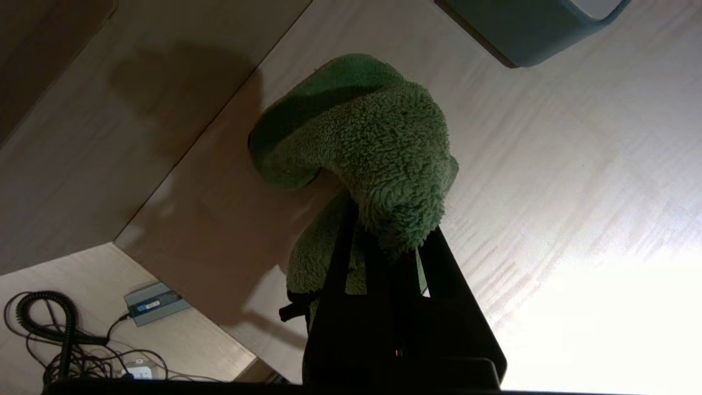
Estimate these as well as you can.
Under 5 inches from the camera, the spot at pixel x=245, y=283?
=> no
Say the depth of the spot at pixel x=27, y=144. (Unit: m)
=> 0.139 metres
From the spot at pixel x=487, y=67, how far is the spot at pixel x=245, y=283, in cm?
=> 26.1 centimetres
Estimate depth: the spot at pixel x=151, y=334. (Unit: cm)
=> 110.8 centimetres
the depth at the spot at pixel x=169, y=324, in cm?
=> 110.2 centimetres
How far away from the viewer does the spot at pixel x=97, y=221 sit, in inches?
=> 9.3 inches
